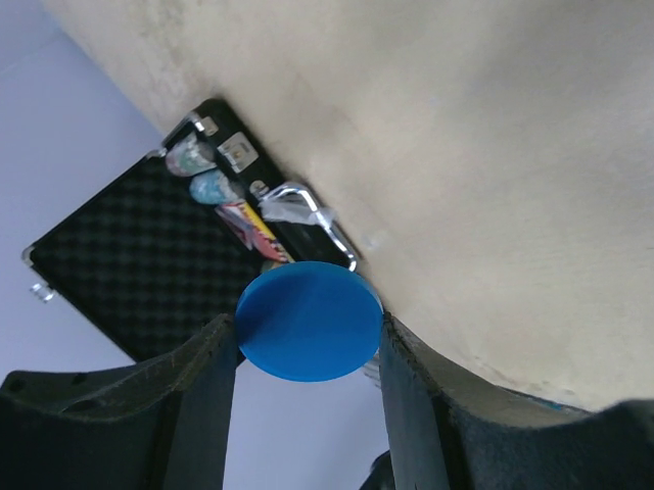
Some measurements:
Subtracting the depth of the spot at pixel (x=362, y=25) from that of the spot at pixel (x=362, y=89) gives 1.3in.
The spot at pixel (x=313, y=130) lies at a distance from the spot at pixel (x=362, y=25) of about 4.3in.
Of the two, the spot at pixel (x=419, y=138) and the spot at pixel (x=187, y=146), the farther is the spot at pixel (x=187, y=146).
The z-distance from the camera to the spot at pixel (x=53, y=118) is 27.2in.
The depth of the spot at pixel (x=313, y=130) is 12.2in.
The distance between the lens and the spot at pixel (x=420, y=135) is 9.1in.
